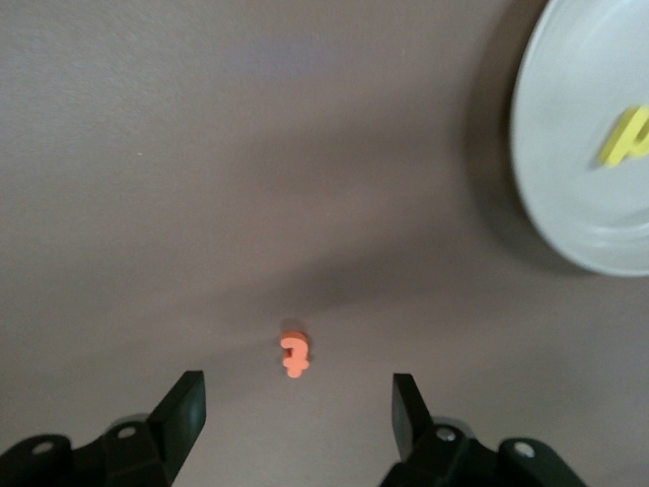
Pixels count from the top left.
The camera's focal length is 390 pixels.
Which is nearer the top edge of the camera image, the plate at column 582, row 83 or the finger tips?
The plate at column 582, row 83 is closer to the top edge than the finger tips.
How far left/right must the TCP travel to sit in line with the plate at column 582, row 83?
It comes to 5.9 inches right.
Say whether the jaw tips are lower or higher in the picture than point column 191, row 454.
The jaw tips are higher in the picture.
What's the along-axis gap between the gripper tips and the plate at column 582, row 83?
Approximately 2.5 inches.
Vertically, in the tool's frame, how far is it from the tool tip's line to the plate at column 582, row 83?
Estimate: 5.6 inches up.
